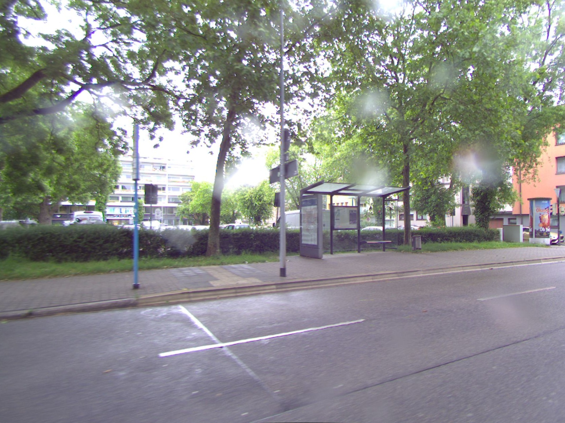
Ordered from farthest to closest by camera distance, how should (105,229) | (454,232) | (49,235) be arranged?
(454,232) > (105,229) > (49,235)

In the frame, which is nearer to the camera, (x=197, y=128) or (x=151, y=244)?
(x=197, y=128)

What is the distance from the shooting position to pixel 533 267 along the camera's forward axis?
11283 mm

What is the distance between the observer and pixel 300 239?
13925 millimetres

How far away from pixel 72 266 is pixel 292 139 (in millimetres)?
8313

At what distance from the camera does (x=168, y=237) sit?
45.7 feet

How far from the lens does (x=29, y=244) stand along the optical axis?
1138 centimetres

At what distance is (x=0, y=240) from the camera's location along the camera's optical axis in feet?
36.2

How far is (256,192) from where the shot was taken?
61.3 m

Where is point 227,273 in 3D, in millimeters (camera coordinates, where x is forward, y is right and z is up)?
(9214, -1424, -1557)

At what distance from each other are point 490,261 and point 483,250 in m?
3.12

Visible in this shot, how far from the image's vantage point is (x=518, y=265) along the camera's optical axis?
1148 cm

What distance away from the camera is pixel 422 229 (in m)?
20.1

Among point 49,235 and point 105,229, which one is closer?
point 49,235

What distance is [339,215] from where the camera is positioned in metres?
15.1

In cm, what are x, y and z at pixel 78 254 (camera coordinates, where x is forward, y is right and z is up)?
(1216, -685, -139)

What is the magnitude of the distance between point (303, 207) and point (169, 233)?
5236mm

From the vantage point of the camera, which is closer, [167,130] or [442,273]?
[442,273]

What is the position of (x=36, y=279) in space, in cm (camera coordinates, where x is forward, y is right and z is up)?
(860, -580, -155)

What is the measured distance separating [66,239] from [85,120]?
1577 cm

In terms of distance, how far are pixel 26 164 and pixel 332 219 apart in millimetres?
13860

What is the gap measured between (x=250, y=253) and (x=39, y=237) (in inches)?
265

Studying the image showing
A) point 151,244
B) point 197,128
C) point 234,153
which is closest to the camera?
point 197,128
